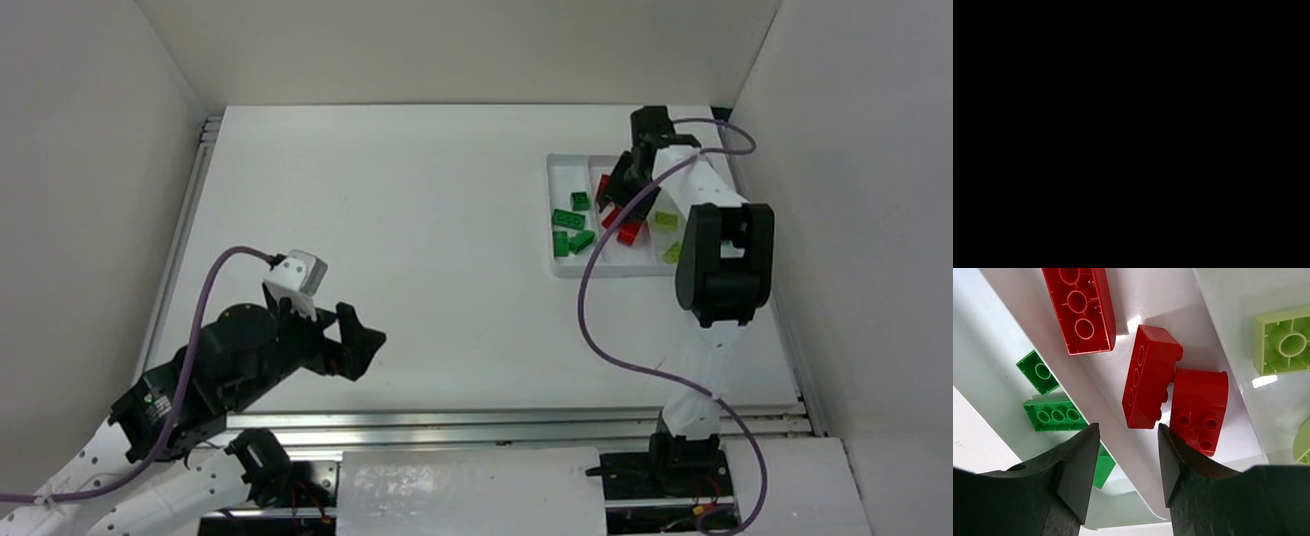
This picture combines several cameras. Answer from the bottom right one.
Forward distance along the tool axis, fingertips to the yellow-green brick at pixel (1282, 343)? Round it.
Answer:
0.02 m
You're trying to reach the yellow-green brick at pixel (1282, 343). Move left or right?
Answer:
right
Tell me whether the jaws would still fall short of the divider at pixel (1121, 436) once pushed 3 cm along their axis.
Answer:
nope
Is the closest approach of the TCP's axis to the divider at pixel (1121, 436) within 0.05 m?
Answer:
yep
